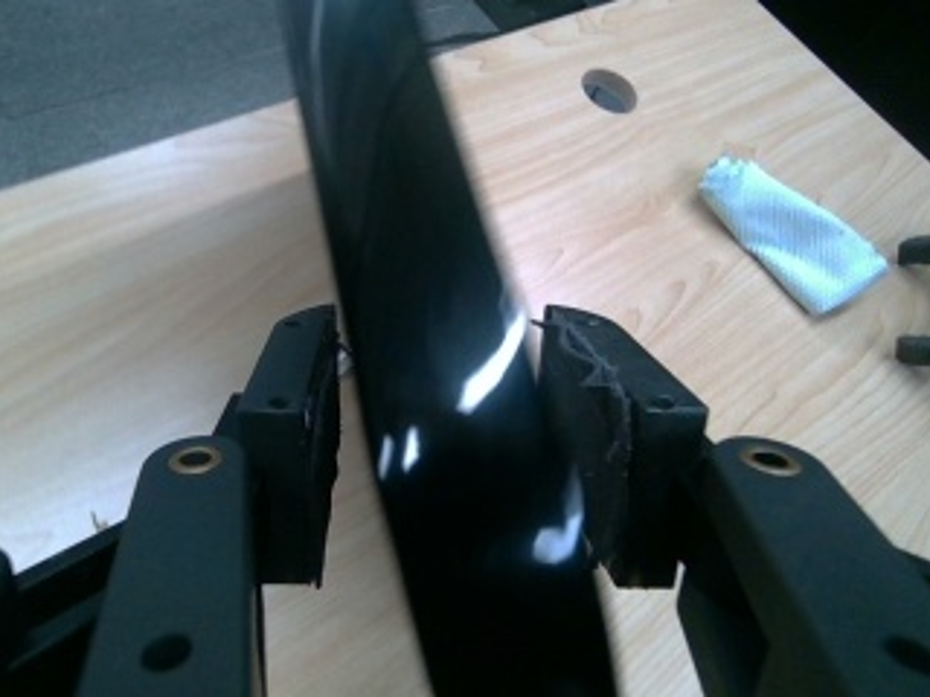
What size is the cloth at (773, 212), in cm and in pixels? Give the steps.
Physical size ≈ 13.4 cm
Edge pixels: (717, 156), (855, 294)
Apparent size = √((855 − 717)² + (294 − 156)²) = 195 px
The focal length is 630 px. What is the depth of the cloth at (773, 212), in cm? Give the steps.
Depth = focal length × physical size / apparent size = 630 × 13.4 / 195 = 43.3 cm
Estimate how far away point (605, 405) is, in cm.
8.2
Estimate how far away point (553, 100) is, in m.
0.49
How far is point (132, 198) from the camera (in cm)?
37.6
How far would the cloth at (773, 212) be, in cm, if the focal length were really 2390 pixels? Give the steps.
Depth = focal length × physical size / apparent size = 2390 × 13.4 / 195 = 164.2 cm
